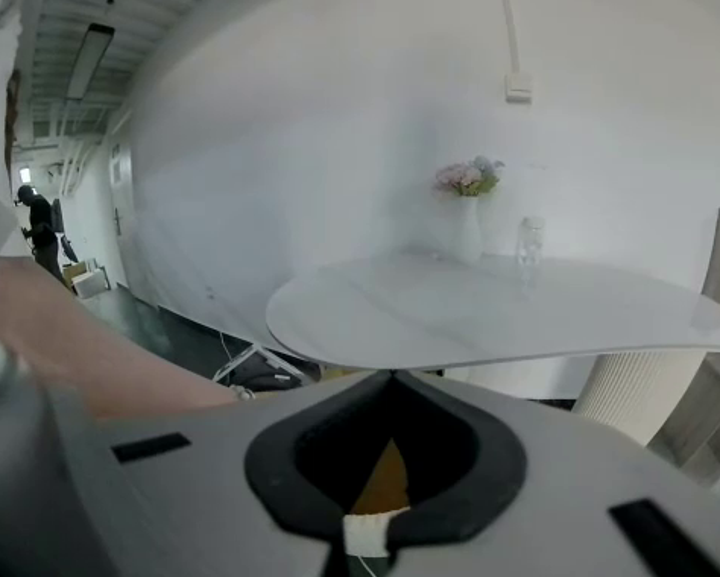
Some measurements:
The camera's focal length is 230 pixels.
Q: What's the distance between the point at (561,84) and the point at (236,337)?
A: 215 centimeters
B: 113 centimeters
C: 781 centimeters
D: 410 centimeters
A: A
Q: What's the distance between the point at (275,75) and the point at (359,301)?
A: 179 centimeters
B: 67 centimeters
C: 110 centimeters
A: C
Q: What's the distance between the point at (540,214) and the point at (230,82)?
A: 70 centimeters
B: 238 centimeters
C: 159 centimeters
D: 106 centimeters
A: C
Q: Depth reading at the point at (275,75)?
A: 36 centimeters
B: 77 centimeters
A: B
